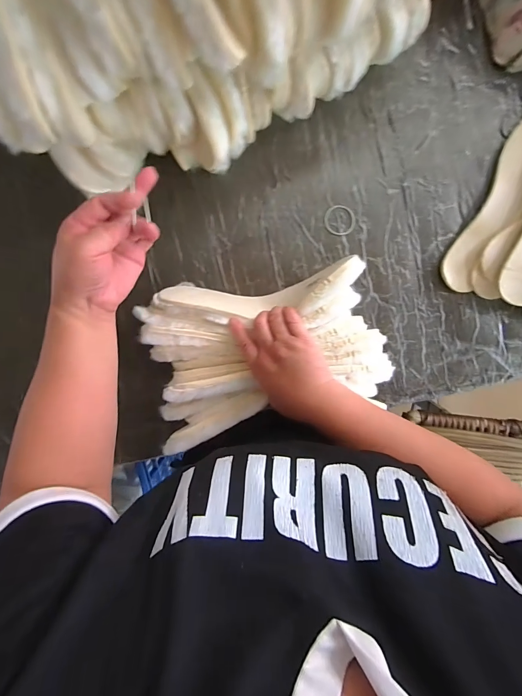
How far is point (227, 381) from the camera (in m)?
0.399
